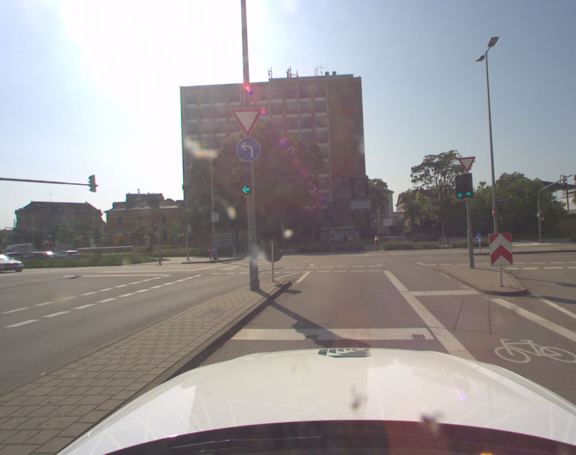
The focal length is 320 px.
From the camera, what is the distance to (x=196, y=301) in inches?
309

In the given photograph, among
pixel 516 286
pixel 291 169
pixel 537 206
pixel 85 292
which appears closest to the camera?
pixel 516 286

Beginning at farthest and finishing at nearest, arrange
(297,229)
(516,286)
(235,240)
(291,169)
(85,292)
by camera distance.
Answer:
(235,240)
(297,229)
(291,169)
(85,292)
(516,286)

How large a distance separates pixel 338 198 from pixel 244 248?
30.7 meters

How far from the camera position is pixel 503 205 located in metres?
31.8

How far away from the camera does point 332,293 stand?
783cm

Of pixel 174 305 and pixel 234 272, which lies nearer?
pixel 174 305

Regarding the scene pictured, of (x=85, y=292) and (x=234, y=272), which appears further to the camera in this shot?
(x=234, y=272)

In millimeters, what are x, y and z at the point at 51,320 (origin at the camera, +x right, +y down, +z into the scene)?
(-4725, 1872, 7380)

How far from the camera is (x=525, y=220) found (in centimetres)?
4023

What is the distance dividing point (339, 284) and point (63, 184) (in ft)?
67.2

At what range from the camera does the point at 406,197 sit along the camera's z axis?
227 ft

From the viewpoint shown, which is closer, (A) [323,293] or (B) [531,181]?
(A) [323,293]

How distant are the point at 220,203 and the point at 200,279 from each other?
33.8 meters

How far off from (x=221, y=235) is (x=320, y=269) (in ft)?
174

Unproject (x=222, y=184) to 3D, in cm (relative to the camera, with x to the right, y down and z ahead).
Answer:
(-885, -613, 4753)

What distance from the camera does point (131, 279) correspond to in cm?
1495

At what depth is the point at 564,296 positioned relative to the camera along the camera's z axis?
19.2 feet

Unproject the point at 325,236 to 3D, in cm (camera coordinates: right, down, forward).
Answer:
(556, 128, 4523)

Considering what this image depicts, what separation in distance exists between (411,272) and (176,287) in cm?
792

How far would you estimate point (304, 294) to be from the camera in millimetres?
7837

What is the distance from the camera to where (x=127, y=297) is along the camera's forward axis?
962 cm

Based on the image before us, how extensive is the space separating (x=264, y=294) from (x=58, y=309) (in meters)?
4.96
